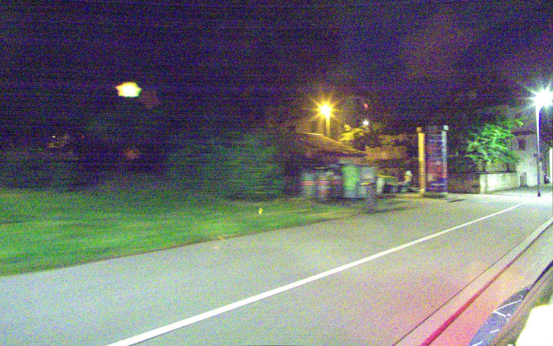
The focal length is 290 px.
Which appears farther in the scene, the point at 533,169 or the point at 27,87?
the point at 533,169

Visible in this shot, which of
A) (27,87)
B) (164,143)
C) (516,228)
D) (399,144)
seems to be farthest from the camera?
(399,144)

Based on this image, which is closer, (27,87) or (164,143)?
(27,87)

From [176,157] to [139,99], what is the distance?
2695mm

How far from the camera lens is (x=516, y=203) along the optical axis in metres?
13.5

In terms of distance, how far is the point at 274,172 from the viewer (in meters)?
12.2

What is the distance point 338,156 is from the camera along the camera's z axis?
18534 mm

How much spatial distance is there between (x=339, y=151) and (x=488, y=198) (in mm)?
8352

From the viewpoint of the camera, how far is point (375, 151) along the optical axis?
2559 cm

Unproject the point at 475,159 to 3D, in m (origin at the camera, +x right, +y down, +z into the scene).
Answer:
(14.00, -0.66, 19.77)

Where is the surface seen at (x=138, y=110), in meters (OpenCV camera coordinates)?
(-5.37, -2.25, 11.39)

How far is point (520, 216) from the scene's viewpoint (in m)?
9.62

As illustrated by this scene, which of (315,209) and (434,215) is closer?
(434,215)

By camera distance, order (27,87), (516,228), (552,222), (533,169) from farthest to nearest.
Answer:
(533,169) → (27,87) → (552,222) → (516,228)

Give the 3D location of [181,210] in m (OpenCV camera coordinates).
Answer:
(-3.19, 1.36, 9.92)

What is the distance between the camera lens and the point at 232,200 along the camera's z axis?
39.2 ft

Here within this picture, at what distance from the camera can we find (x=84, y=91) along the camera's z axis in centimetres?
1076

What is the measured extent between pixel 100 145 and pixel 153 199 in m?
50.6

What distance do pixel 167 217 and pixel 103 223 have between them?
163 centimetres

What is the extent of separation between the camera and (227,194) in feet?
38.4

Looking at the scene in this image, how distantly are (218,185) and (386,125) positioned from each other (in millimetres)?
22797

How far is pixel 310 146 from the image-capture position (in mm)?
18601

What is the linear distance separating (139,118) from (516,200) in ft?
60.5
